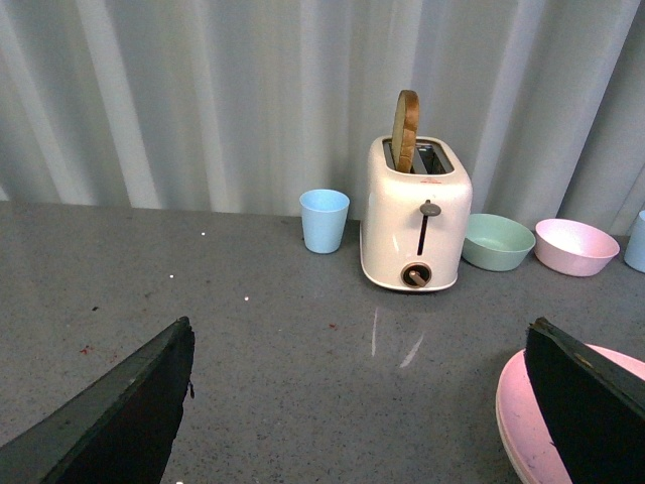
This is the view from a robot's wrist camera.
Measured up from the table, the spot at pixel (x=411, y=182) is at 163 mm.
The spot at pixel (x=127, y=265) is 0 mm above the table.
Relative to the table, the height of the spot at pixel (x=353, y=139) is 150 mm.
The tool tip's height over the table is 270 mm.
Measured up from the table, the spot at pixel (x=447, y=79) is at 248 mm.
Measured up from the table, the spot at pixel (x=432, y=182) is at 164 mm.
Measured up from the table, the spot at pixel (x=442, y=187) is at 161 mm.
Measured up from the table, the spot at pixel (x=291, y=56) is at 271 mm.
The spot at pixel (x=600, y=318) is 0 mm above the table.
